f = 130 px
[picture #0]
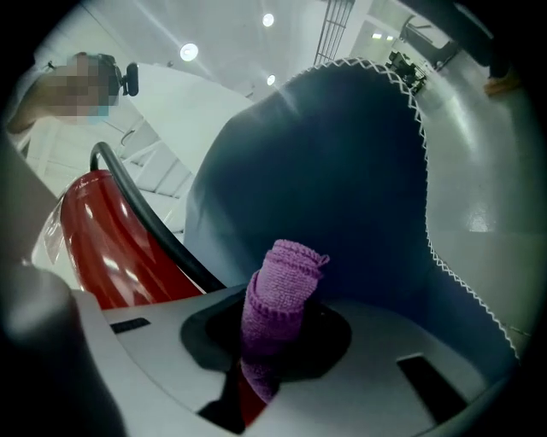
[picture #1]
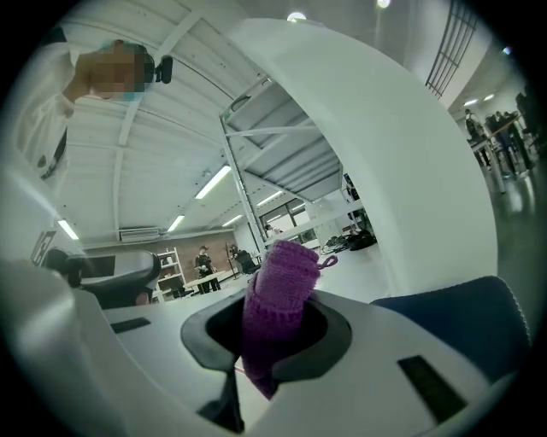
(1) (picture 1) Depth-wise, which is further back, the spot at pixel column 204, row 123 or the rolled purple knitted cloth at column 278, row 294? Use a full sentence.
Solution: Between the rolled purple knitted cloth at column 278, row 294 and the spot at pixel column 204, row 123, the one that lies farther from the camera is the spot at pixel column 204, row 123.
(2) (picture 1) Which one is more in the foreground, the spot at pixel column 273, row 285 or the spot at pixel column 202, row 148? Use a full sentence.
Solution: Of the spot at pixel column 273, row 285 and the spot at pixel column 202, row 148, the one in front from the camera's view is the spot at pixel column 273, row 285.
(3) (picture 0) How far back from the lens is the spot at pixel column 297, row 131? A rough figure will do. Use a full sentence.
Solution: The distance from the camera to the spot at pixel column 297, row 131 comes out to 110 millimeters.
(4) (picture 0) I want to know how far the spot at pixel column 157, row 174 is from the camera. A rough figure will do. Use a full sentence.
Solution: The spot at pixel column 157, row 174 is at a depth of 682 millimeters.
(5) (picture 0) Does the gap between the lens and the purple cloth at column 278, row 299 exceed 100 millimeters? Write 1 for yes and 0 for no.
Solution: 0
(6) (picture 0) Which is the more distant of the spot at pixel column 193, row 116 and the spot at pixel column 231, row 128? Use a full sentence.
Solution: Between the spot at pixel column 193, row 116 and the spot at pixel column 231, row 128, the one lying at greater depth is the spot at pixel column 193, row 116.
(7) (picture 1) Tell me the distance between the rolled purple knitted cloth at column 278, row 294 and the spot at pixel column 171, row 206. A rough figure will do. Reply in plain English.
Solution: Straight-line distance, the rolled purple knitted cloth at column 278, row 294 to the spot at pixel column 171, row 206: 4040 millimeters.
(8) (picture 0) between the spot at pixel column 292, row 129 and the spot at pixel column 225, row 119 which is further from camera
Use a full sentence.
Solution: Comparing how far the spot at pixel column 292, row 129 and the spot at pixel column 225, row 119 are from the camera, the farther is the spot at pixel column 225, row 119.
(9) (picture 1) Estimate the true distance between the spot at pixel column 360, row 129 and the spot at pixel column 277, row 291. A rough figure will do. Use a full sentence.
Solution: The segment joining the spot at pixel column 360, row 129 and the spot at pixel column 277, row 291 has a length of 280 millimeters.
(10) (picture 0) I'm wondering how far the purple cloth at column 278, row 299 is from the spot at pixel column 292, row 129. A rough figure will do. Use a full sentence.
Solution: Measured in 3D, the distance from the spot at pixel column 292, row 129 to the purple cloth at column 278, row 299 is 146 millimeters.
